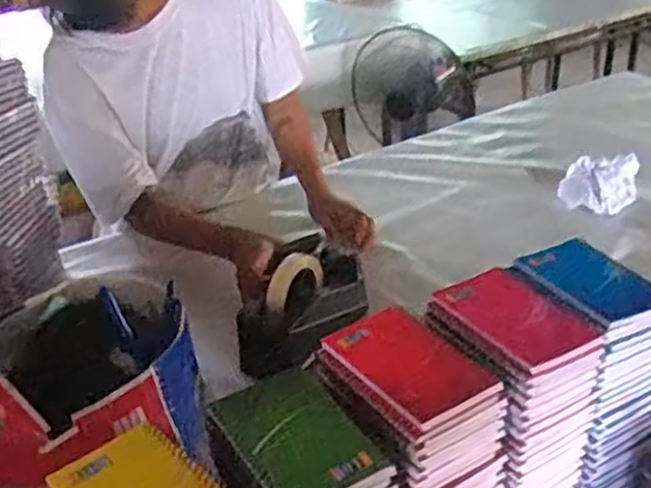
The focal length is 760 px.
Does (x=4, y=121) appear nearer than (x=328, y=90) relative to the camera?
Yes

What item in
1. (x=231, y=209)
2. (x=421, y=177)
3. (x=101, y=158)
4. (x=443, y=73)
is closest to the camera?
(x=101, y=158)

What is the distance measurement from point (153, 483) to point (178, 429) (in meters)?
0.254

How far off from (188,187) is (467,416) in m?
0.719

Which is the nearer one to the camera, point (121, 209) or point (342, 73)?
point (121, 209)

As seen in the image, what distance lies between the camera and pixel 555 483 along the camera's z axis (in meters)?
0.678

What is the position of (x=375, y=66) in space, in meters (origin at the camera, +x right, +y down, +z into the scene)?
(0.133, -0.474, 2.030)

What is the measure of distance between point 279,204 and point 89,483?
824 millimetres

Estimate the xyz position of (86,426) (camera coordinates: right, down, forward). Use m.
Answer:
(-0.214, 0.163, 0.681)

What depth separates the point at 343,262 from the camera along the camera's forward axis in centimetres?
97.4

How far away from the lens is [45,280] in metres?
1.058

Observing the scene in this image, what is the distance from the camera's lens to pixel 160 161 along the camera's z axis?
1130 mm

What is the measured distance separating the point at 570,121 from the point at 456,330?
1196mm

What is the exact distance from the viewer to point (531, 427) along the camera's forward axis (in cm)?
61.6

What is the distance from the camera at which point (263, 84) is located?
1.205m

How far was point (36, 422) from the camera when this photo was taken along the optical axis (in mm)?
703

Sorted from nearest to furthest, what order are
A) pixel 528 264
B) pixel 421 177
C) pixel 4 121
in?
1. pixel 528 264
2. pixel 4 121
3. pixel 421 177

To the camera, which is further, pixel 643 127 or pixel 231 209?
pixel 643 127

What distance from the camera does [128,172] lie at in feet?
3.560

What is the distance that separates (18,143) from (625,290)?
2.441 feet

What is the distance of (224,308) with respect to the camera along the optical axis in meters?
1.012

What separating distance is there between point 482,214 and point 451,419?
0.725 m

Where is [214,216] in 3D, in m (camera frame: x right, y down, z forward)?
(-0.175, -0.043, 1.200)
